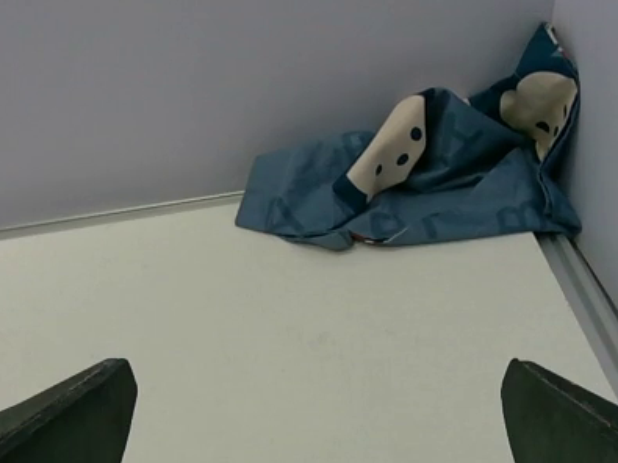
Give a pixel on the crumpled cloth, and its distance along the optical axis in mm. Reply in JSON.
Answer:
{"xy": [445, 179], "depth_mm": 724}

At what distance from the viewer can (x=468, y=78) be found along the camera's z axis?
729 mm

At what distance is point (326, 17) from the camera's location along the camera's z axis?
26.40 inches

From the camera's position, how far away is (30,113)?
0.714m

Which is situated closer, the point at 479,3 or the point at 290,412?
the point at 290,412

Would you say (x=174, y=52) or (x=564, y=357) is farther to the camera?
(x=174, y=52)

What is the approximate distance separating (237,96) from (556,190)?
37.6cm

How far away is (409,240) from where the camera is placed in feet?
2.224

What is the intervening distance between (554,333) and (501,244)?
0.128 metres

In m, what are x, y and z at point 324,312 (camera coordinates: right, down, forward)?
(0.016, 0.082, 0.619)

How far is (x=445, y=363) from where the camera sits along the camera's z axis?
1.817 ft

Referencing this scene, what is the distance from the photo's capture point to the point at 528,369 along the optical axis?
5.04 inches

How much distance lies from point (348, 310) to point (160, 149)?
317 millimetres

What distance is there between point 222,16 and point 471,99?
302 mm

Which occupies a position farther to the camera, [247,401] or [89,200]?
[89,200]

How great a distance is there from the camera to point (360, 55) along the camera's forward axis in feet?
2.297

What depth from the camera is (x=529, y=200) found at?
2.262 feet

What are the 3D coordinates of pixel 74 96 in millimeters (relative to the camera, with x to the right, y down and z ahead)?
(-262, -150, 704)
